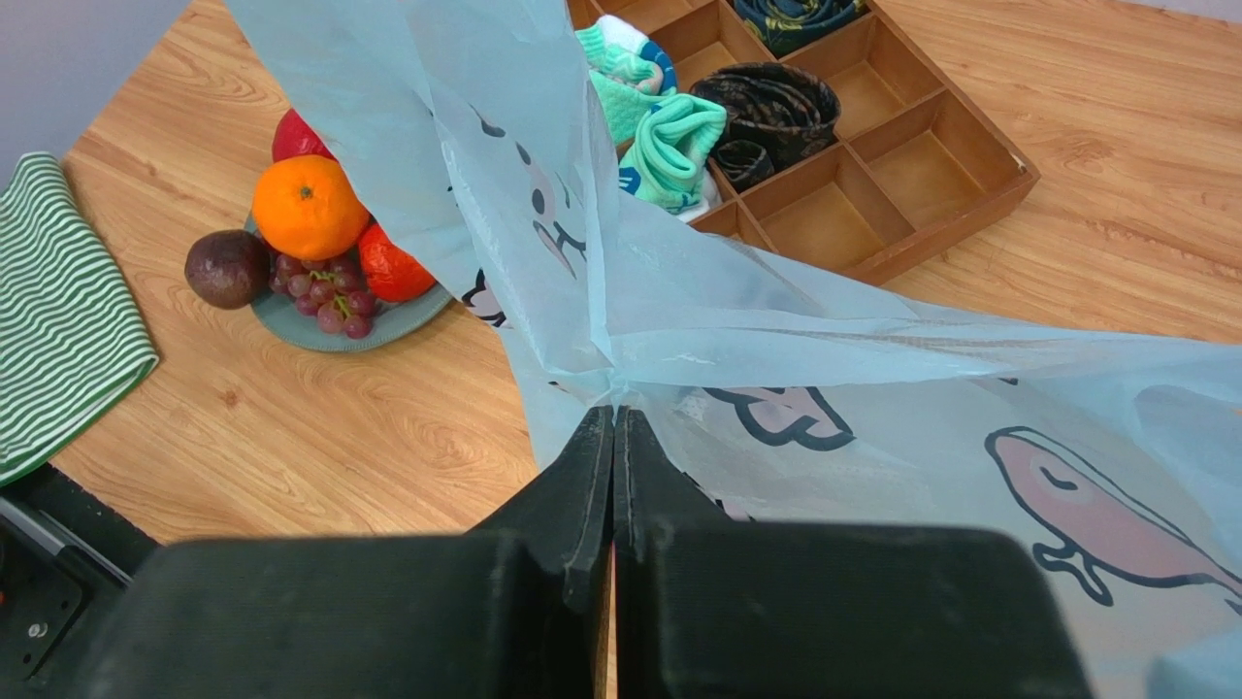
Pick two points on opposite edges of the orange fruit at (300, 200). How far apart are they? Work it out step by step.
Actual span ~ 7.3 cm
Endpoints: (277, 162), (334, 256)
Span in the image = sqrt((334 - 277)**2 + (256 - 162)**2) = 110 px
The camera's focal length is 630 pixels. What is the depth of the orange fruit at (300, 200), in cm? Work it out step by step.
Depth = focal length * actual span / span in the image = 630 * 7.3 / 110 = 41.8 cm
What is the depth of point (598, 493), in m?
0.094
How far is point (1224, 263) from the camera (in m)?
0.407
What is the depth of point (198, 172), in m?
0.592
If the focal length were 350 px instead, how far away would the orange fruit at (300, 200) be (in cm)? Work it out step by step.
Depth = focal length * actual span / span in the image = 350 * 7.3 / 110 = 23.2 cm
